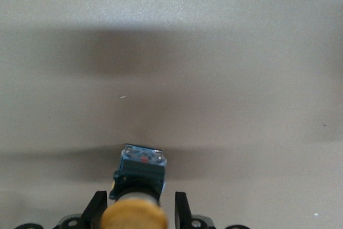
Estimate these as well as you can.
### Compute the distance between the fingertips and the yellow button at column 135, row 221.
Something like 4.4 centimeters.

